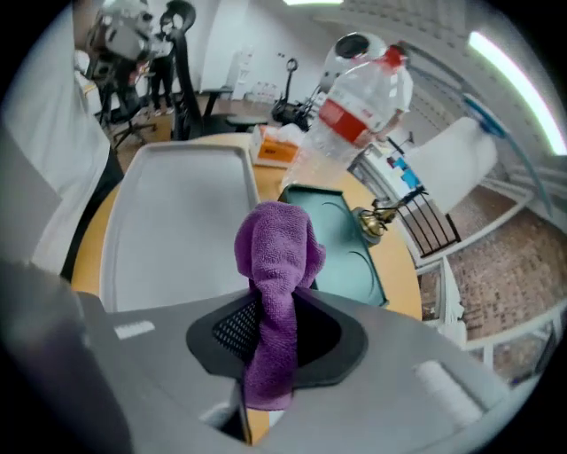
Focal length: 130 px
* **point x=266, y=113 camera distance:** 2383 mm
* **distance from camera to point x=226, y=152:** 289 mm
* **depth to the purple cloth at x=275, y=248:** 97 mm
